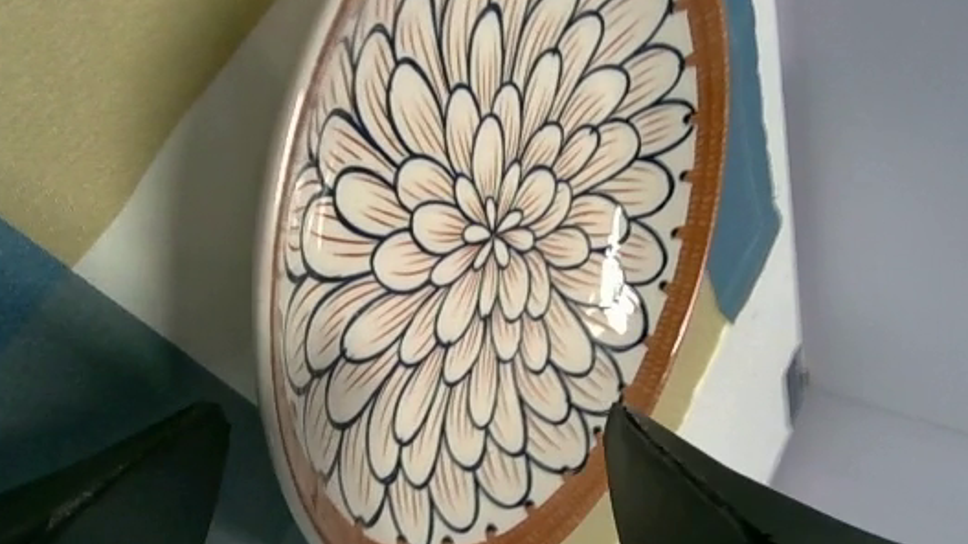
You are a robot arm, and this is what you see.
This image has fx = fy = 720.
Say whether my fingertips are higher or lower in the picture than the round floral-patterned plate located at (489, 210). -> lower
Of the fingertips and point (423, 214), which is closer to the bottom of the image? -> the fingertips
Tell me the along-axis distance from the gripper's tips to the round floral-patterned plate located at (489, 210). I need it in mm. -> approx. 82 mm
